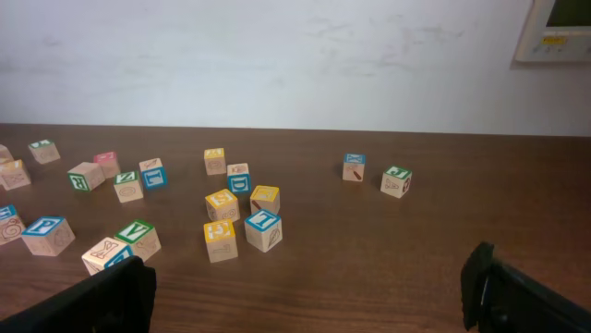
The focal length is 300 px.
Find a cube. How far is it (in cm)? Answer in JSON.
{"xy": [48, 236], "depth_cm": 31.8}
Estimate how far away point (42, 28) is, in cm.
57.1
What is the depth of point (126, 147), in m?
0.563
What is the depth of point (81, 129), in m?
0.644
